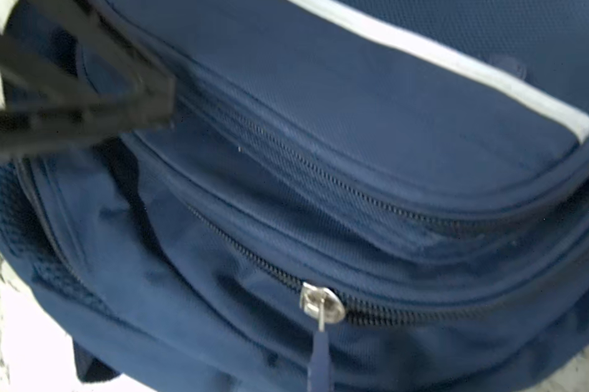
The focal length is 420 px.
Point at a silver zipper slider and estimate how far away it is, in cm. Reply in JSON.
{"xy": [321, 305], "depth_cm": 13.3}
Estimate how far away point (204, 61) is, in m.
0.146
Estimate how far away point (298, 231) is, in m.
0.134
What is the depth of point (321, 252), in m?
0.132
